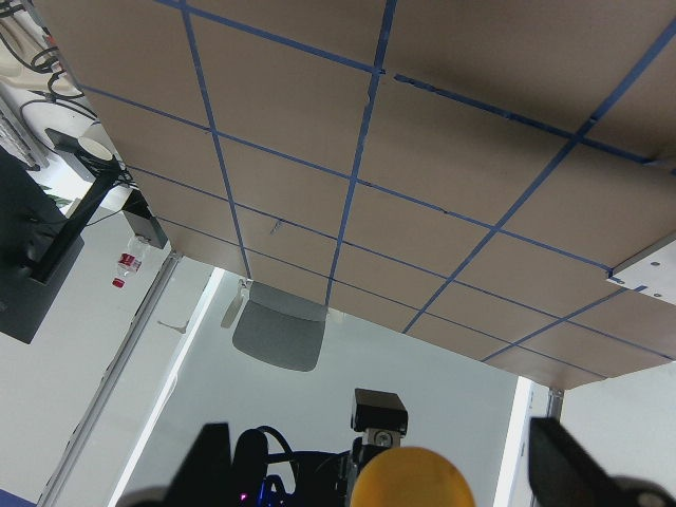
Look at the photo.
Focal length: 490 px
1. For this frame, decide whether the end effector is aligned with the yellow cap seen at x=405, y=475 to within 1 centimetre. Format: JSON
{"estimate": false}
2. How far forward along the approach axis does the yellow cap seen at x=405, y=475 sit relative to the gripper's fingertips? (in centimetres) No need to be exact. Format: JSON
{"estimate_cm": 2}
